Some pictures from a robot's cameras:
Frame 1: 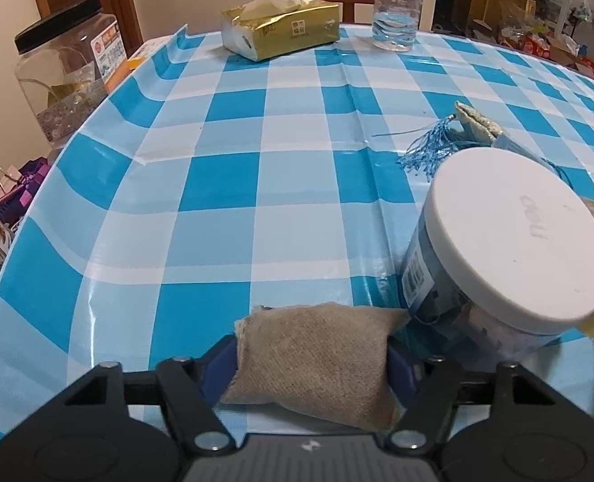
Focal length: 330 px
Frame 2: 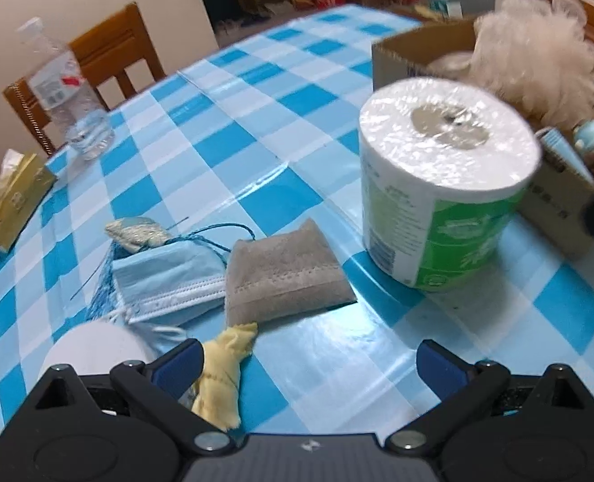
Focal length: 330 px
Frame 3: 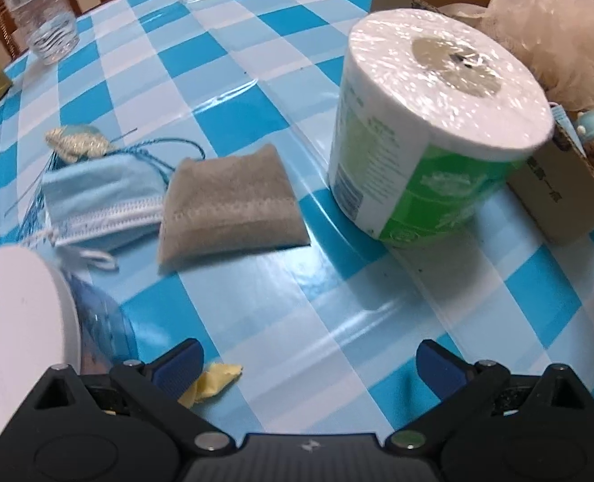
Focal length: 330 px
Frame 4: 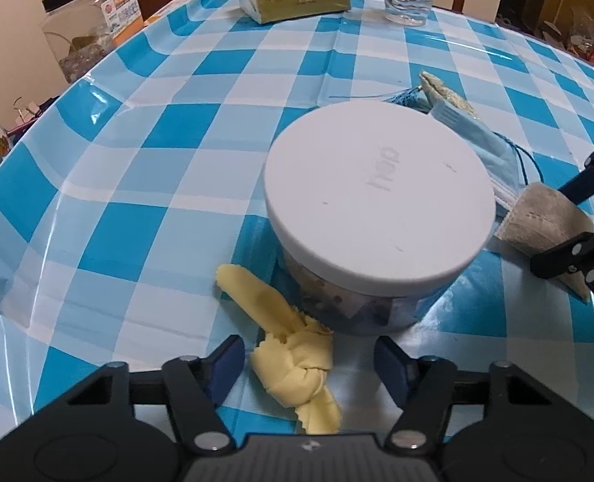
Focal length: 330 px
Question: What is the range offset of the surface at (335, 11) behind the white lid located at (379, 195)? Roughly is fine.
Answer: 26 cm

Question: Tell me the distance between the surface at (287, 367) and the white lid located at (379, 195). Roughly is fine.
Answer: 8 cm

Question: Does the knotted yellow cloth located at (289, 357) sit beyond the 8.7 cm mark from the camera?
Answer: yes

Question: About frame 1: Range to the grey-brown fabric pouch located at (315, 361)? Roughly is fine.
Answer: 13 cm

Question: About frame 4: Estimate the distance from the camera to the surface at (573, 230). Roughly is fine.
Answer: 17 cm

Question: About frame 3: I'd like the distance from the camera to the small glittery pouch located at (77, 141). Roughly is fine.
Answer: 19 cm

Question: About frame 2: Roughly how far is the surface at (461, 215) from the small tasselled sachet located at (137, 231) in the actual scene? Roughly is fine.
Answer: 23 cm

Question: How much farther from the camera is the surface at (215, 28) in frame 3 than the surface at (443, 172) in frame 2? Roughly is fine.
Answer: 15 cm

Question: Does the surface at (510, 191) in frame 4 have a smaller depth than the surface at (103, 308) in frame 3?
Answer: no

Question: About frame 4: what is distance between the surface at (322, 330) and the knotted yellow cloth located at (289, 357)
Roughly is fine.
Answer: 2 cm

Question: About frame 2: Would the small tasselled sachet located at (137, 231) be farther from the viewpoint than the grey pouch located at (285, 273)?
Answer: yes

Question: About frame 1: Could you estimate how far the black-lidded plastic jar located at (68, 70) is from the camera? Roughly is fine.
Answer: 22 cm

